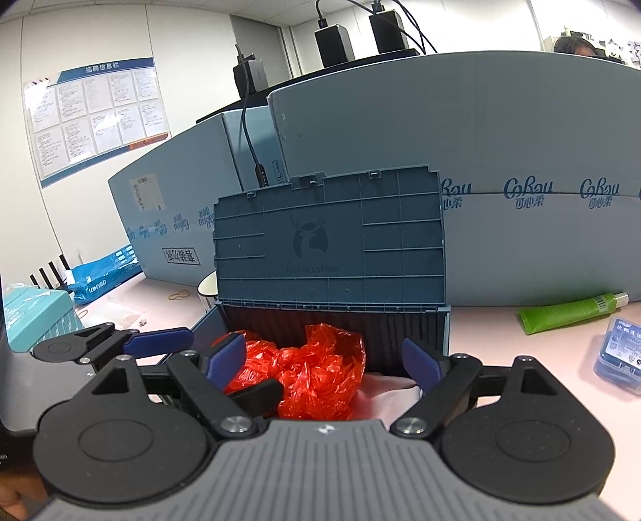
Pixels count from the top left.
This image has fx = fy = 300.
**Tell me: the spot at pixel <146, 219> or the spot at pixel <522, 119>, which is nearer the camera? Tell me briefly.**
Should be the spot at pixel <522, 119>.

**How far apart, point to point, are the spot at pixel <476, 370> and the spot at pixel <346, 112>? Measure in inches. Roughly is fine. Tell me briefly.**
Looks like 11 inches.

**Please report the distance between the lens and the spot at pixel <346, 112>. Measure in inches. Roughly is fine. Tell me briefly.**
11 inches.

**How far into the scene is the spot at pixel <383, 67>, counting from the camera? Measure in inches. Roughly is fine. Tell me briefly.**
I'd estimate 9 inches.

**How far is the spot at pixel <549, 154> from me, looking through this camera? Measure in inches. Roughly is fine. Tell me briefly.**
I'd estimate 8 inches.

**The spot at pixel <351, 223> and the spot at pixel <476, 370>: which is further from the camera? Tell me briefly.**
The spot at pixel <351, 223> is farther.

**Roughly how far is the spot at pixel <549, 154> from the spot at pixel <146, 219> in the actual scene? Measure in inches. Roughly is fine. Tell me briefly.**
Approximately 27 inches.

**how far the spot at pixel <522, 119> from the spot at pixel <383, 67>
Measure in inches. Roughly is fine. Tell me briefly.**
roughly 6 inches

